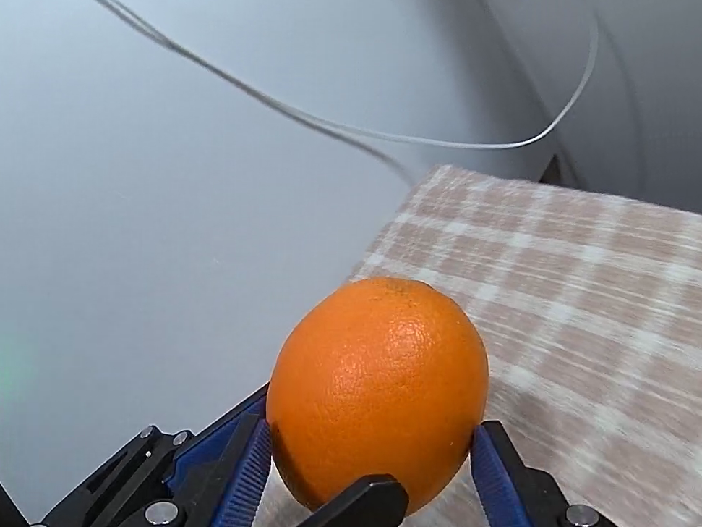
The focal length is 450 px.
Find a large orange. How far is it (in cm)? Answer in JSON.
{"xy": [381, 378], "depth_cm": 10.5}
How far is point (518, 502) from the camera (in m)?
0.081
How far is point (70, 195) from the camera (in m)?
0.222
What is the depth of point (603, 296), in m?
0.192
